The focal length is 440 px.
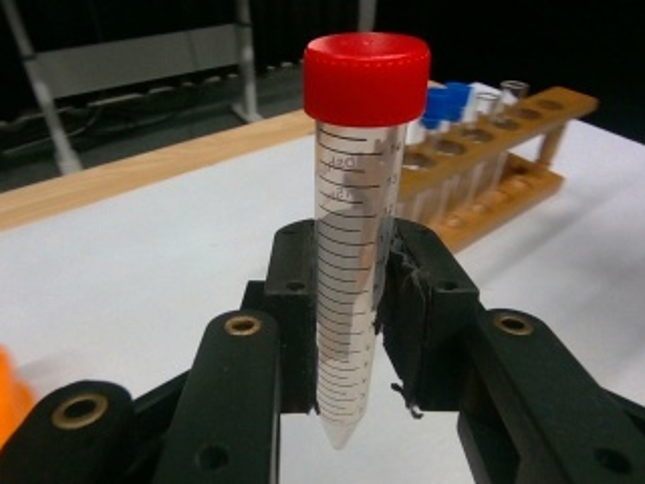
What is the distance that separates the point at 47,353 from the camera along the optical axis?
24.9 cm

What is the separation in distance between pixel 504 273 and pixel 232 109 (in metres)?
1.850

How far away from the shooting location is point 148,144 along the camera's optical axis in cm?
173.0

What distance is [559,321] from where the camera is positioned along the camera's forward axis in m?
0.283

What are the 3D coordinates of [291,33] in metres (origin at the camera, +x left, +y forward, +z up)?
(0.166, 2.311, 1.106)

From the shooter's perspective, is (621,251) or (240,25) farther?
(240,25)

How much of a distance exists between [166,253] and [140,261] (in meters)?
0.019

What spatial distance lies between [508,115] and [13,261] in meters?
0.372

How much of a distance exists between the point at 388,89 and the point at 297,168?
1.190 ft

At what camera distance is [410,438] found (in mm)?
220

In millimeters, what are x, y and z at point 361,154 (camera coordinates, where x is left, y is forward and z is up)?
(-6, 67, 13)

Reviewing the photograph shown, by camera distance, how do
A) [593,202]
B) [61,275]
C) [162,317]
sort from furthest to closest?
[593,202] > [61,275] > [162,317]

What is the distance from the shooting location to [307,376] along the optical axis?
78 mm

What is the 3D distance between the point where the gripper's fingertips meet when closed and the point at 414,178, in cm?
14.7

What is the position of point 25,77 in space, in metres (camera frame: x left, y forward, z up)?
(1.230, 1.763, 0.680)

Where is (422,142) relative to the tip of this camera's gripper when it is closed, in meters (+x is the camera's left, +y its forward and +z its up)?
(-0.052, 0.146, 0.067)

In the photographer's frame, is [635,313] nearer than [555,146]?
Yes

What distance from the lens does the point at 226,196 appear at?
1.242ft

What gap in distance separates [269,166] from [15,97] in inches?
75.15

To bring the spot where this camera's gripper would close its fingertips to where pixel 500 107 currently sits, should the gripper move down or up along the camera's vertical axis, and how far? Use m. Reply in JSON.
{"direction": "up", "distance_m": 0.102}

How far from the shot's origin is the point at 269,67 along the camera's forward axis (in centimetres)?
234.8

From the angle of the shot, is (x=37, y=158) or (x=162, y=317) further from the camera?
(x=37, y=158)

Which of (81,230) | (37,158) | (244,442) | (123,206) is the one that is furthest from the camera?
(37,158)

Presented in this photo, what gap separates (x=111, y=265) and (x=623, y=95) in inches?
37.07

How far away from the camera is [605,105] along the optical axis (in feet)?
2.858

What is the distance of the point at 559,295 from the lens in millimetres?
301

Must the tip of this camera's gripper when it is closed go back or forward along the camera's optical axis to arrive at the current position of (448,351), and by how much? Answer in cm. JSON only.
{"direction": "back", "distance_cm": 4.0}
